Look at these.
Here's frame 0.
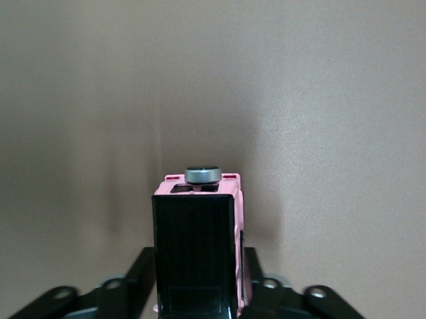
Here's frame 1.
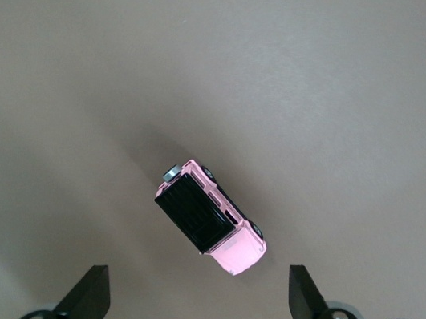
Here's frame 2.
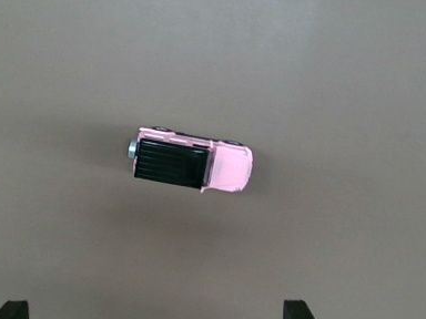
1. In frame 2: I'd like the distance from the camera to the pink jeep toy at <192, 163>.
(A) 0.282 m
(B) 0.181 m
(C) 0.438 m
C
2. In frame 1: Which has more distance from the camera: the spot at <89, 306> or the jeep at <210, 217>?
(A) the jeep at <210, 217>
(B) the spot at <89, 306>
A
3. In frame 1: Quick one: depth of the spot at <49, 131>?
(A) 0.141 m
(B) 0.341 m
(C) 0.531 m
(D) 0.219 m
B
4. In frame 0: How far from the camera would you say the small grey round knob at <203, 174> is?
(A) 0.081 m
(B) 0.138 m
B
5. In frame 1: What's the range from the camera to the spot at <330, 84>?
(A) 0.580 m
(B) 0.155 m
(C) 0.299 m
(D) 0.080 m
C
